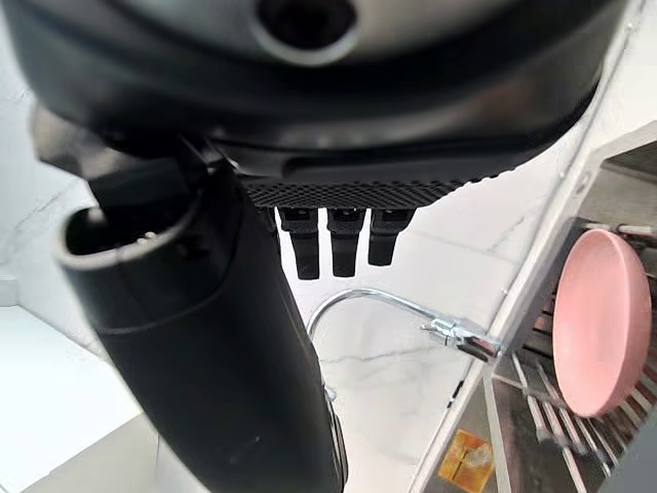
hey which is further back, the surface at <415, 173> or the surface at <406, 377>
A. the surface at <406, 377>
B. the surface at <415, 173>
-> A.
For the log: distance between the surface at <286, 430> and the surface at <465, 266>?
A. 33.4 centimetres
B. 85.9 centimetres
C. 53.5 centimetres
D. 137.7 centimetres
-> C.
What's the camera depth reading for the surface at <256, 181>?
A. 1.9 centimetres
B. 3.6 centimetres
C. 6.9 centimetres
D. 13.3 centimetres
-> C.
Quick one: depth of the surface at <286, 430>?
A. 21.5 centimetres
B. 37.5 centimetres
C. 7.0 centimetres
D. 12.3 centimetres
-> C.
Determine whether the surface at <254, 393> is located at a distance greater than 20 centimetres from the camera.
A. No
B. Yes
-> A.
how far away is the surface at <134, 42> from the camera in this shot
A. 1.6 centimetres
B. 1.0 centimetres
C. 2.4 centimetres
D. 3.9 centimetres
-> D.
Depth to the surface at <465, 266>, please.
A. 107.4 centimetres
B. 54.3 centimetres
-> B.
